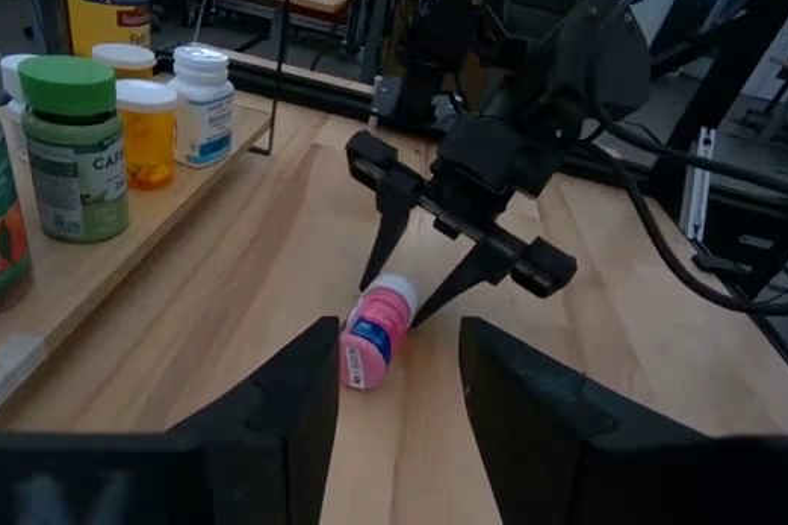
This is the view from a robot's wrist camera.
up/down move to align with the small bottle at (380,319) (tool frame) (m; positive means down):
0.081
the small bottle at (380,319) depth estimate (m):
0.295
